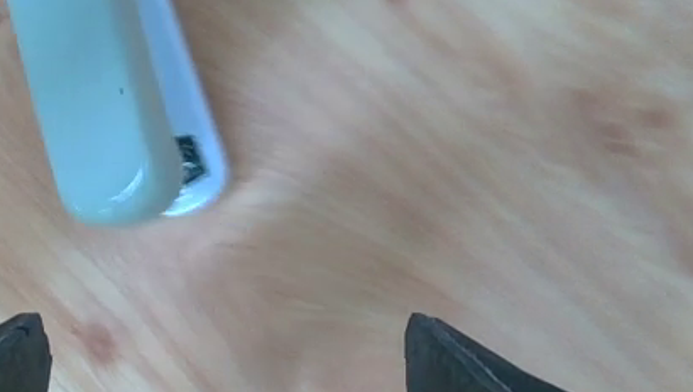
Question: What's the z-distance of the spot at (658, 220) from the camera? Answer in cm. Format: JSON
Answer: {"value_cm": 21.8}

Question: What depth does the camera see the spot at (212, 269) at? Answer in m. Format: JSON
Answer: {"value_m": 0.223}

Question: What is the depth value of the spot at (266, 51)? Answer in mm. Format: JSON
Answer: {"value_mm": 216}

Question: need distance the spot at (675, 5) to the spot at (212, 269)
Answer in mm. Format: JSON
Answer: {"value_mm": 148}

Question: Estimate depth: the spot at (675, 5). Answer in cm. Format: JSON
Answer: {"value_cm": 21.3}

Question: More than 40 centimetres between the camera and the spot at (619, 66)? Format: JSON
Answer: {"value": false}

